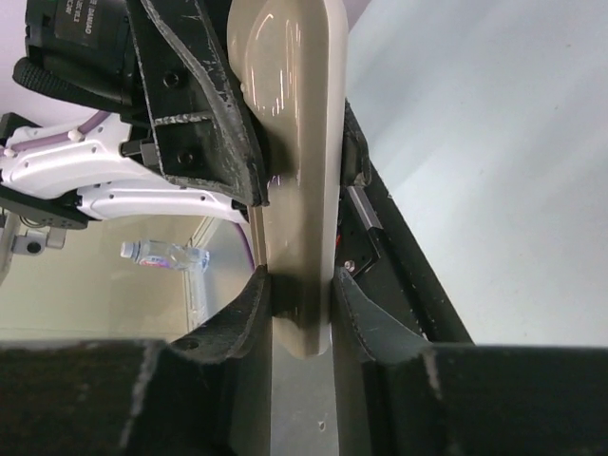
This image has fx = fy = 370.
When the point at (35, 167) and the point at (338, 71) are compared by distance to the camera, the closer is the point at (338, 71).
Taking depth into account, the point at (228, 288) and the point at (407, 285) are 43.6 centimeters apart.
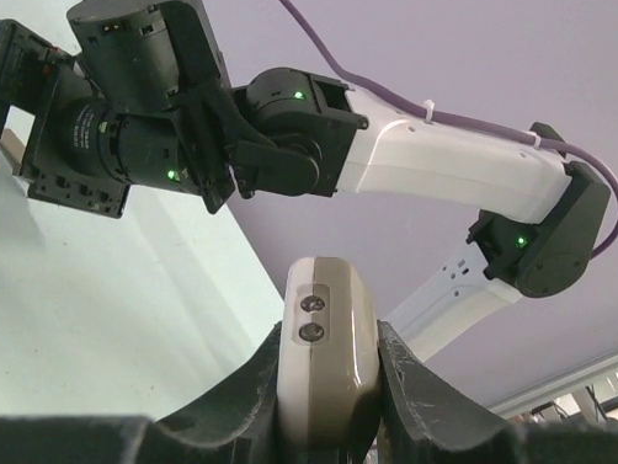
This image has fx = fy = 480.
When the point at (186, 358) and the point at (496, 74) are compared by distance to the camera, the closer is the point at (186, 358).
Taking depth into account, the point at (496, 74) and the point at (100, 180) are 62.3 centimeters apart.
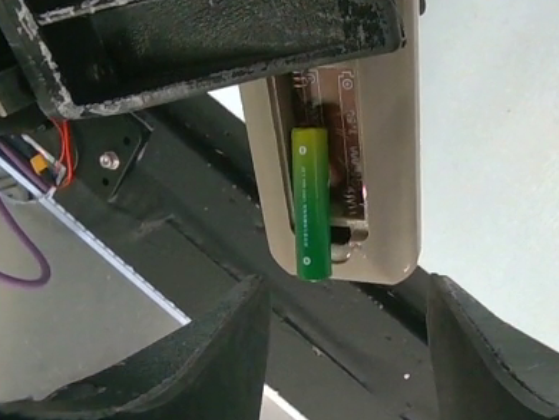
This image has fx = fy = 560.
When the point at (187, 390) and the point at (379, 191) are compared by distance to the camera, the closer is the point at (187, 390).
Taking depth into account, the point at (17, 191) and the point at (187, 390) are 46.6 centimeters apart.
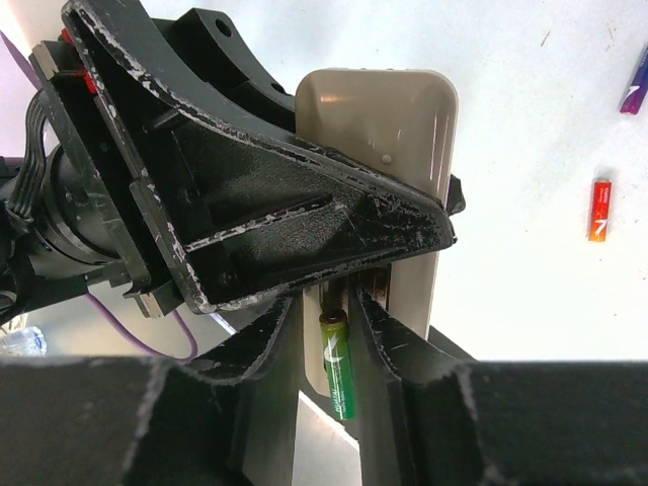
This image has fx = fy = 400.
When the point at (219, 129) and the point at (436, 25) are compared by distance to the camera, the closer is the point at (219, 129).
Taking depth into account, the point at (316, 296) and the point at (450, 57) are 25.7 centimeters apart.
